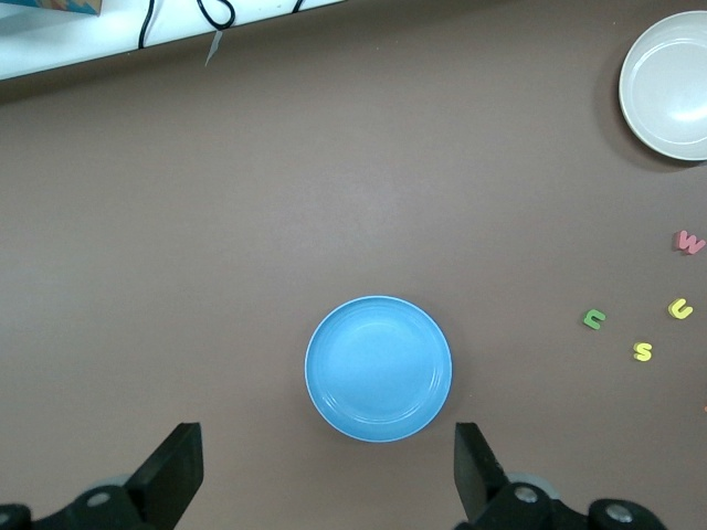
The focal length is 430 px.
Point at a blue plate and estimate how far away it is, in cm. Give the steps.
Position in the image: (379, 358)
Edges: (305, 368), (451, 368)
Span in the image = 451 - 305 = 146 px
True span ≈ 19.6 cm
Depth = focal length · true span / span in the image = 430 · 19.6 / 146 = 57.7 cm
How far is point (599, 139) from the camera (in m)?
0.58
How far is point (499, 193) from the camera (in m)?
0.59
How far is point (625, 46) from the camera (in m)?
0.58
